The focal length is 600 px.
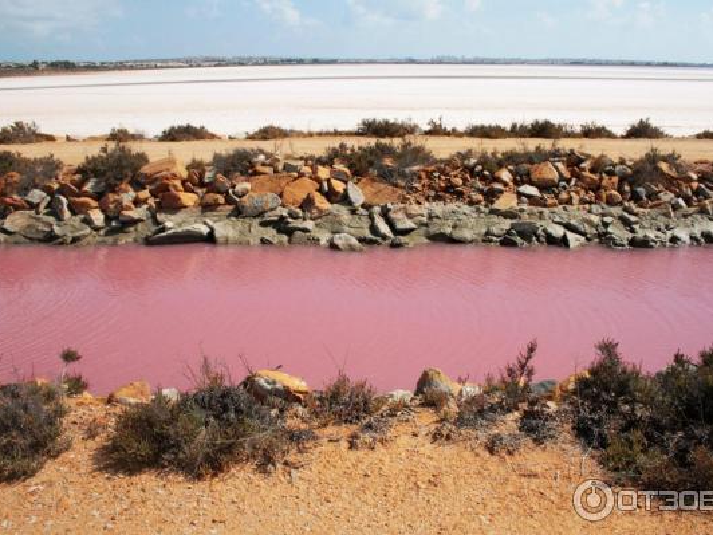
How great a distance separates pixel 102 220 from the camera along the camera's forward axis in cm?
1334

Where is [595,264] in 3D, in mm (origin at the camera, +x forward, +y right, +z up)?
(11475, 4615, 52)

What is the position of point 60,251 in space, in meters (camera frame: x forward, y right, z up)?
(12.48, -6.06, 0.33)

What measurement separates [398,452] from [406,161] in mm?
10666

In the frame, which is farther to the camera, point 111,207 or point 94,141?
point 94,141

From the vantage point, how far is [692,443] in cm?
452

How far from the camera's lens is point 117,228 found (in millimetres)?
13172

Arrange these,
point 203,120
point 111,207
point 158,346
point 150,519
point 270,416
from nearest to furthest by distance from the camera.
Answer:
point 150,519
point 270,416
point 158,346
point 111,207
point 203,120

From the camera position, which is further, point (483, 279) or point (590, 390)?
point (483, 279)

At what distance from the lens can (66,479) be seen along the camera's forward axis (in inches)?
179

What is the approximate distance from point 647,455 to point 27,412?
492 centimetres

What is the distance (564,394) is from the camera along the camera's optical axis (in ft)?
18.2

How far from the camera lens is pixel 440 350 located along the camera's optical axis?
7.80 metres

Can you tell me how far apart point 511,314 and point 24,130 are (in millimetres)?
19165

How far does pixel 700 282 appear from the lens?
34.6 feet

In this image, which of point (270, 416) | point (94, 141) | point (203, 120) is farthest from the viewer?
point (203, 120)

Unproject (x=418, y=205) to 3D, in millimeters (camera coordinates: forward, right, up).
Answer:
(13805, 1438, 1420)

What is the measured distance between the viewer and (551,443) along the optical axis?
4.82 meters

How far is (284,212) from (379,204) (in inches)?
85.1

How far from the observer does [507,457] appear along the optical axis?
4.69 m

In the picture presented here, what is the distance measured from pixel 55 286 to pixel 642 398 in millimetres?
9320

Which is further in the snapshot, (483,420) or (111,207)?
(111,207)

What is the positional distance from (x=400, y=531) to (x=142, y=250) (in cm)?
994
